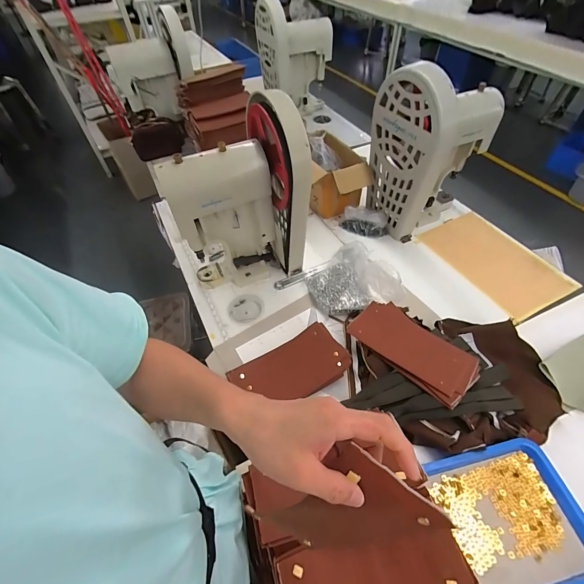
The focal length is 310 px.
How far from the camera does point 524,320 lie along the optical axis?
2.705ft

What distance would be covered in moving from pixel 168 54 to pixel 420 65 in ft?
3.288

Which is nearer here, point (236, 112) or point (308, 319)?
point (308, 319)

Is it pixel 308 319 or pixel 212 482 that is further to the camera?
pixel 308 319

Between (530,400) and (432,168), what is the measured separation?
602mm

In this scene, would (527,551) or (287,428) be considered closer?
(287,428)

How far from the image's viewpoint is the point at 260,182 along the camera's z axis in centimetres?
73.6

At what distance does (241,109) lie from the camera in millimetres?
1181

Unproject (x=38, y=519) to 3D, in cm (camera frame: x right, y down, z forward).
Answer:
(-15.4, 13.8, 19.0)

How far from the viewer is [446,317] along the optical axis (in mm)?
796

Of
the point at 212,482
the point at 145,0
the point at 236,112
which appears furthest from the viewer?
the point at 145,0

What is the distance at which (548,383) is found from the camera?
67.1 centimetres

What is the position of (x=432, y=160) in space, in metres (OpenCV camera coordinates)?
(0.364, -0.342, 0.813)

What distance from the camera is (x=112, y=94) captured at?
218.9 centimetres

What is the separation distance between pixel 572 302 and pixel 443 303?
1.160 feet

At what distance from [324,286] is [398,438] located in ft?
2.060

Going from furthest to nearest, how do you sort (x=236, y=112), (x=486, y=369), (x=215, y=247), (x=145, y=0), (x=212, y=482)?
1. (x=145, y=0)
2. (x=236, y=112)
3. (x=215, y=247)
4. (x=486, y=369)
5. (x=212, y=482)

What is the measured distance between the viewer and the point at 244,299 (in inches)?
36.75

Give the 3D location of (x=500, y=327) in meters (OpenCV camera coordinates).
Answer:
(0.491, 0.083, 0.737)

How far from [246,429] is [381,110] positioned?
0.925 m

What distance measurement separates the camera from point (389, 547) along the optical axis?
453 millimetres

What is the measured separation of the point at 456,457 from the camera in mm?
593

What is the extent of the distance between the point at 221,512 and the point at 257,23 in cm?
168.1
